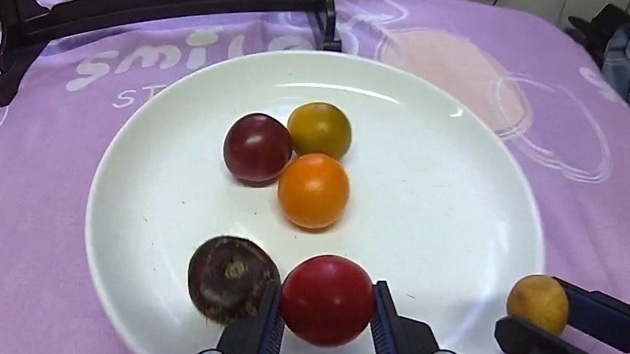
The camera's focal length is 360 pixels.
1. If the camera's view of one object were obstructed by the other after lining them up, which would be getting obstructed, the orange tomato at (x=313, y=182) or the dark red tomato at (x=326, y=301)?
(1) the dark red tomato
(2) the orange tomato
2
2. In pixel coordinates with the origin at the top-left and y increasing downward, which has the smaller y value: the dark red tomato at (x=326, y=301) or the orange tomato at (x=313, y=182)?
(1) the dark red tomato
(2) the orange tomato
2
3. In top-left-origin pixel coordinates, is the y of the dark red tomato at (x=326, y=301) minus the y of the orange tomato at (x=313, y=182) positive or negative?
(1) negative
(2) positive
2
